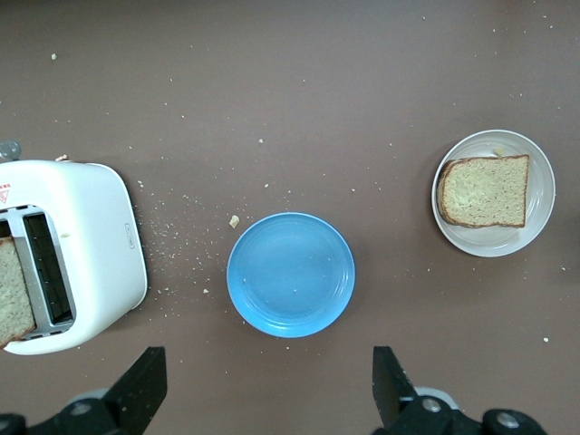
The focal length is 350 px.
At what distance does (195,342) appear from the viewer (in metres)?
0.57

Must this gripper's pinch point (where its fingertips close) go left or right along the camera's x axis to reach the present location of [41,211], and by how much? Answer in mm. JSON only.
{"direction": "left", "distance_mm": 267}

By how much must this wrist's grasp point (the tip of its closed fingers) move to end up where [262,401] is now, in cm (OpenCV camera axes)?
(-4.1, 24.0, 42.0)

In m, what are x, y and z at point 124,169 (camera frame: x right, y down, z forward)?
(-0.259, -0.081, 0.538)

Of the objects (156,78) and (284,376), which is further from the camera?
(284,376)

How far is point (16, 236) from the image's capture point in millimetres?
387

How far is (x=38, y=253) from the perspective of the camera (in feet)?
1.29

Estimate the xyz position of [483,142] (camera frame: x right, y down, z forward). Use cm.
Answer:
(29.9, -12.4, 54.8)

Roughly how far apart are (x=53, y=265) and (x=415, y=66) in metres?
0.57

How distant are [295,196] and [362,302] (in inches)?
8.04

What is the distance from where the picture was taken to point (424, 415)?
0.10 meters

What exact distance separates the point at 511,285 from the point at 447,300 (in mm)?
112

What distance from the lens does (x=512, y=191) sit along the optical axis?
1.781 ft

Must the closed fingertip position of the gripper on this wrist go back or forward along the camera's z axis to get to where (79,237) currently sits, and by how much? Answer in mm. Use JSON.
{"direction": "forward", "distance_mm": 227}

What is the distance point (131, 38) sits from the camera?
52.0 centimetres

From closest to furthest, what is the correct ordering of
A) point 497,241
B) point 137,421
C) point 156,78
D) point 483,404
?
point 137,421 → point 156,78 → point 497,241 → point 483,404

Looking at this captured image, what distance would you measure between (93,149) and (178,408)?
1.438 feet

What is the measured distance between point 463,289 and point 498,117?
0.28 meters

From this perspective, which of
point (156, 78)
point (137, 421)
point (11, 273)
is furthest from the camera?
point (156, 78)

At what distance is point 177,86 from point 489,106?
1.602 ft

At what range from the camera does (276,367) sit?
58.0cm

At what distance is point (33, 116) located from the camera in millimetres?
524

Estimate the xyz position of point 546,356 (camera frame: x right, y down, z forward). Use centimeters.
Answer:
(43.4, 23.1, 59.5)

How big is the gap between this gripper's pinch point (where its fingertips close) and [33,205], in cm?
35.8

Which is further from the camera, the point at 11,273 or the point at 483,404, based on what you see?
the point at 483,404

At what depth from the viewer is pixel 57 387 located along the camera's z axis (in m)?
0.57
